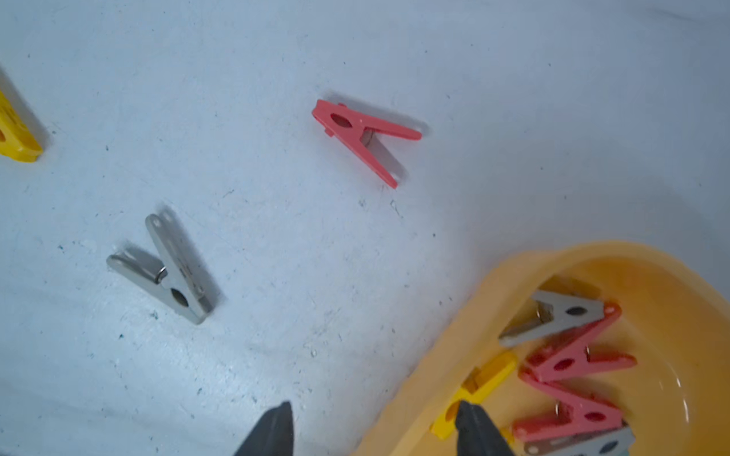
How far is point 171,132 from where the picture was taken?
7.96 inches

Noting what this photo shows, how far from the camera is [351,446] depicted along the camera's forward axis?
0.21 meters

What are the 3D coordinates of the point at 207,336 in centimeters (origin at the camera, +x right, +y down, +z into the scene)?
(-8.3, 5.3, 20.9)

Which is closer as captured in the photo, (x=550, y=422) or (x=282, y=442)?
(x=282, y=442)

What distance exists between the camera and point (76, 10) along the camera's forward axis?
19.8 centimetres

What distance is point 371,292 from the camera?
209 mm

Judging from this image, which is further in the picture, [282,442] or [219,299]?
[219,299]

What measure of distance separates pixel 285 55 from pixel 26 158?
138 millimetres

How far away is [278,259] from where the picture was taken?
0.21m

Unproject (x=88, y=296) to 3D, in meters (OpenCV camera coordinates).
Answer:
(-0.143, 0.033, 0.206)

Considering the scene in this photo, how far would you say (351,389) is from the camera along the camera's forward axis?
212 millimetres

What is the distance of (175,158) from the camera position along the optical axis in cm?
20.3

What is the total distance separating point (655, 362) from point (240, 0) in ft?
0.94

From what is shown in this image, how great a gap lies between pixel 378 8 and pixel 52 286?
217mm

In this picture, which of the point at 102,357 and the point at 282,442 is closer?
the point at 282,442

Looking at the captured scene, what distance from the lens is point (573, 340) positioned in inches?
7.77

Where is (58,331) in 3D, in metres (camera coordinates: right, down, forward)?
(-0.158, 0.049, 0.207)

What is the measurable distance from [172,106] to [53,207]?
0.08m

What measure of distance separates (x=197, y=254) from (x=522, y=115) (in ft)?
0.61

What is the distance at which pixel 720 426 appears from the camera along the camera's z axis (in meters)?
0.19

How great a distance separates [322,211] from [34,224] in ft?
0.49
